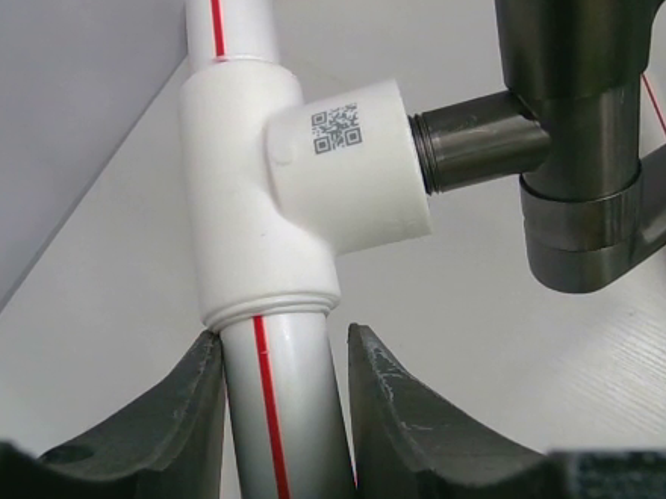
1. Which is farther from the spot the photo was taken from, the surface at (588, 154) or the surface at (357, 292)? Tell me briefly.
The more distant is the surface at (357, 292).
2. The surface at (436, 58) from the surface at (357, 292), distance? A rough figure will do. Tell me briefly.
Straight line: 293 millimeters.
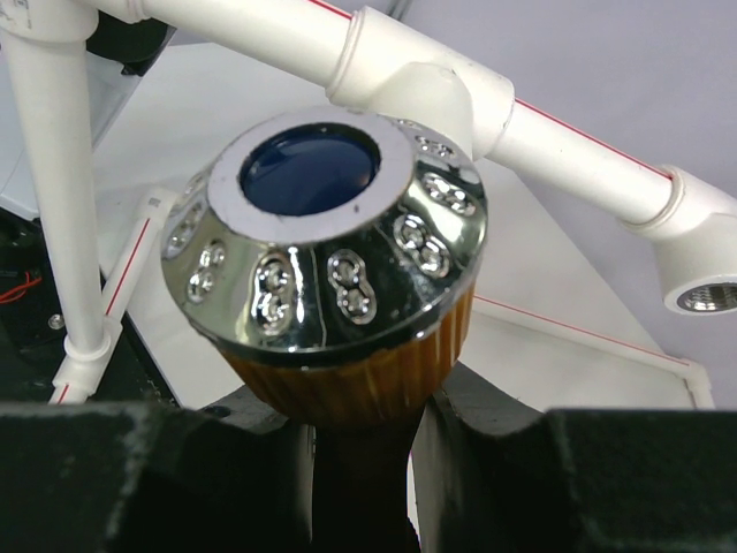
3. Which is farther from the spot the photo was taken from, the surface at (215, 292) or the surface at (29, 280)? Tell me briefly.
The more distant is the surface at (29, 280).
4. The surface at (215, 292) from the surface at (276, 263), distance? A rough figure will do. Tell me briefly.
Straight line: 10 millimeters.
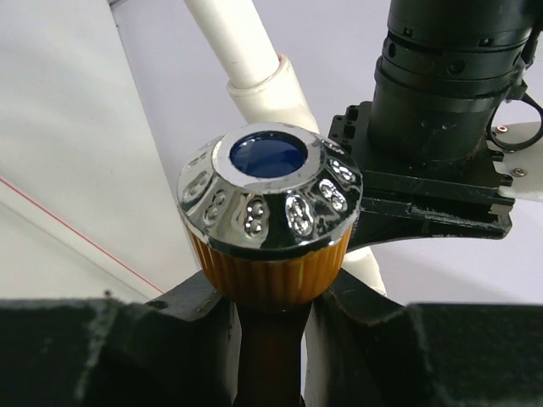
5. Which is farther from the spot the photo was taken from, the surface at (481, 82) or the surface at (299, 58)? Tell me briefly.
The more distant is the surface at (299, 58).
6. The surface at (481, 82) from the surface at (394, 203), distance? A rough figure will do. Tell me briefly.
Straight line: 64 millimeters.
